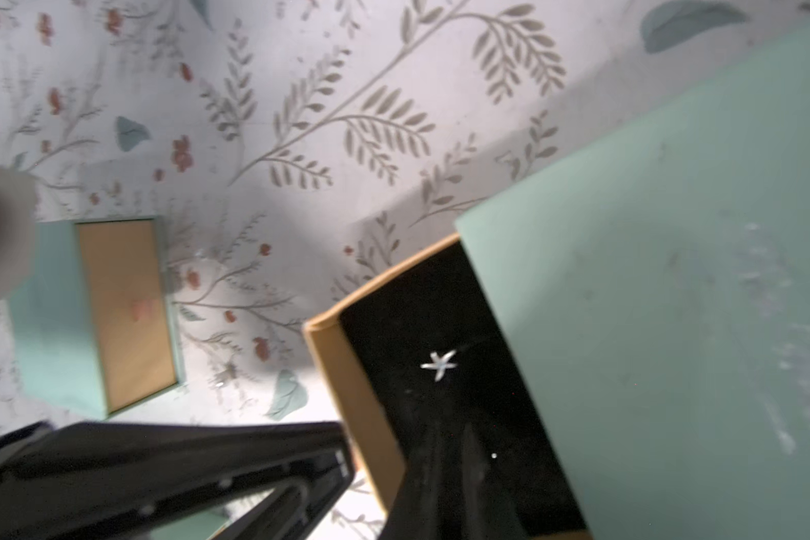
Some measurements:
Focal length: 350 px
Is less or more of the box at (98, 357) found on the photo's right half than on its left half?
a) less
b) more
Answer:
a
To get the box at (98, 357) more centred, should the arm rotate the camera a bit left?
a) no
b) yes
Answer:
b
